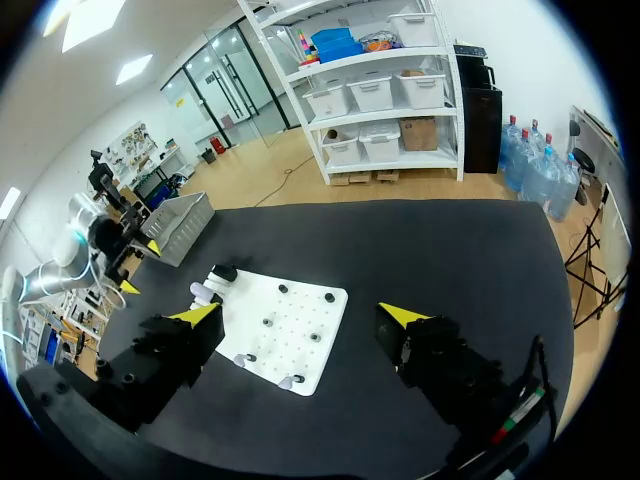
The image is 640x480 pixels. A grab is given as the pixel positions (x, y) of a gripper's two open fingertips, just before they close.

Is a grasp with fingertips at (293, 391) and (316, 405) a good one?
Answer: No

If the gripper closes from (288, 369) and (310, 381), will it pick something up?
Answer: No

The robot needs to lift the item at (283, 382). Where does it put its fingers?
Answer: [[277, 372], [311, 396]]

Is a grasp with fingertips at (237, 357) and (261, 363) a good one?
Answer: Yes

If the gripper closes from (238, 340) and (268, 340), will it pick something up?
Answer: No

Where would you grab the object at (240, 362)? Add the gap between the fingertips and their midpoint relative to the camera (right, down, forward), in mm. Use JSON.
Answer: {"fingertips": [[232, 360], [268, 361]], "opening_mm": 64, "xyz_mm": [-82, 182, 253]}

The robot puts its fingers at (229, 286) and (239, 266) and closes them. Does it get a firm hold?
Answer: Yes

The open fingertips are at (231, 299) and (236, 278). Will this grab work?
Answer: No

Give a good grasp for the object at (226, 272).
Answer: [[226, 290], [235, 263]]

